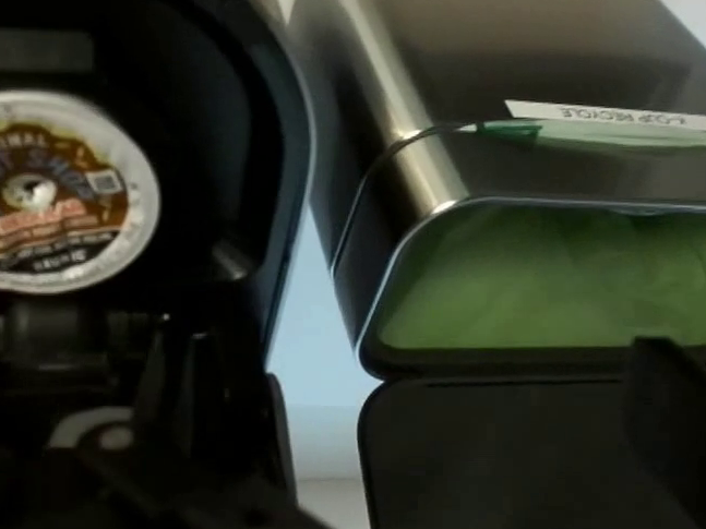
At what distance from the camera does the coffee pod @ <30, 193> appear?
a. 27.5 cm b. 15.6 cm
b.
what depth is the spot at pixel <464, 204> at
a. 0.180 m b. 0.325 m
b.
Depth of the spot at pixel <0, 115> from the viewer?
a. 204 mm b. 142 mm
b.
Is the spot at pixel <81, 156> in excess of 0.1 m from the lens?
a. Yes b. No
a.
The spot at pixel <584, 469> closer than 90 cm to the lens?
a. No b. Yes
b.
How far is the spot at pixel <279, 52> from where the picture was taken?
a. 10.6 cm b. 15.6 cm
b.
